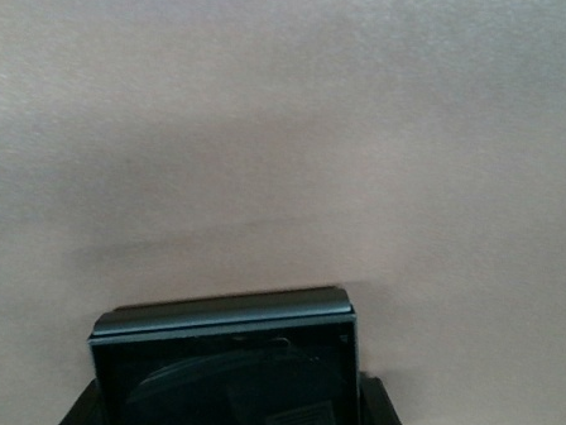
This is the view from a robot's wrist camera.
> depth from camera for pixel column 181, row 230
In cm, please.
14.0 cm
> Tell me if pixel column 368, row 307 is beyond 24 cm from the camera.
no
> Give me the depth of pixel column 234, row 34. In cm, please.
12.8 cm
> Please report the distance between the lens and the phone seen at column 229, row 418. In cm, please.
13.2 cm
> Say the depth of pixel column 230, row 114. In cm, please.
13.3 cm
> Tell me the distance from the viewpoint to pixel column 420, row 338. In cm, please.
15.1 cm
